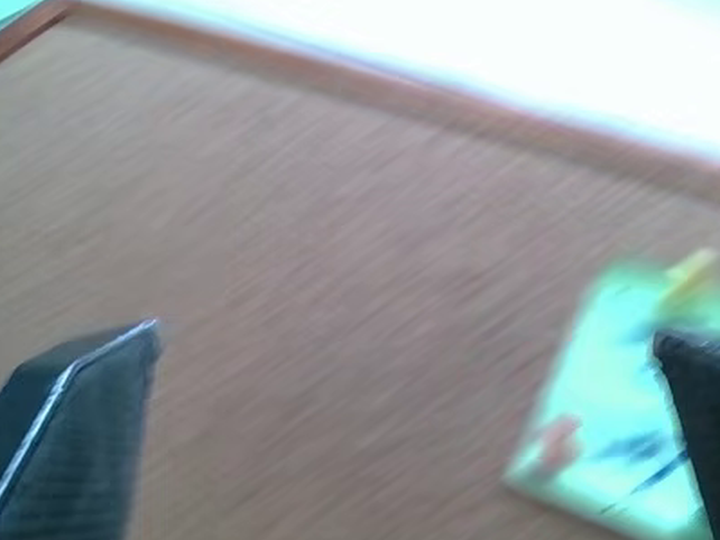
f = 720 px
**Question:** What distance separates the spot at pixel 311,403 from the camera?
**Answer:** 19.5 centimetres

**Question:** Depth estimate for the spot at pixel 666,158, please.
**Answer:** 25.1 centimetres

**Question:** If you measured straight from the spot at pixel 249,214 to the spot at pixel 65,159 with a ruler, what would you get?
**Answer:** 8.6 centimetres

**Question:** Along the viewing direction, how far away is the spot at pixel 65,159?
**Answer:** 27.8 centimetres

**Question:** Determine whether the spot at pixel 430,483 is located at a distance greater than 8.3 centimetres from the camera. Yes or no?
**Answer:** Yes

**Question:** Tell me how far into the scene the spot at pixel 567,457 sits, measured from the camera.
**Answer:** 17.6 centimetres

